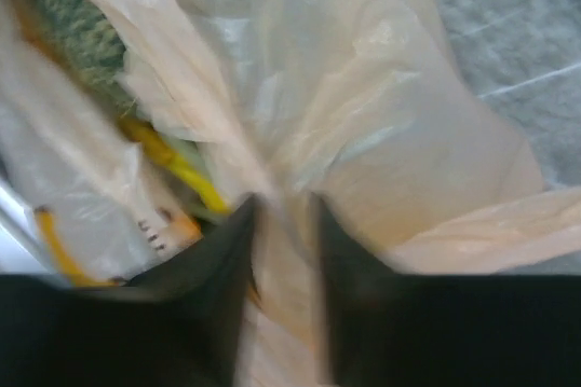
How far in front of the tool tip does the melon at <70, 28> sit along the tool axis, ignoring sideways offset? 0.058 meters
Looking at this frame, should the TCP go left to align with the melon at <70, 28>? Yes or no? yes
